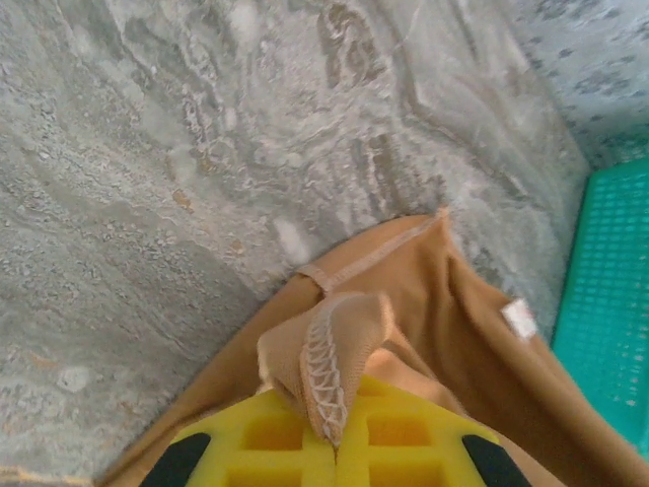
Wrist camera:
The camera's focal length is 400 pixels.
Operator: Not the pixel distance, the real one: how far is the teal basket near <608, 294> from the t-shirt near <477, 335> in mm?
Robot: That's roughly 262 millimetres.
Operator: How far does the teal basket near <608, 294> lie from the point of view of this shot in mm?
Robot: The teal basket near <608, 294> sits about 428 millimetres away.
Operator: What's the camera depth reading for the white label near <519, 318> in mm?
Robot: Approximately 269 millimetres.
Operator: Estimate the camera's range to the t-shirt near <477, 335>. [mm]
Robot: I'd say 266 millimetres.
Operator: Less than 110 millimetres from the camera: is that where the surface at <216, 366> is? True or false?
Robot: false
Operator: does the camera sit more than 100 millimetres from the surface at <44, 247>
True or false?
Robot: true
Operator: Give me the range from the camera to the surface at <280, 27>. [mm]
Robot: Around 200 millimetres.
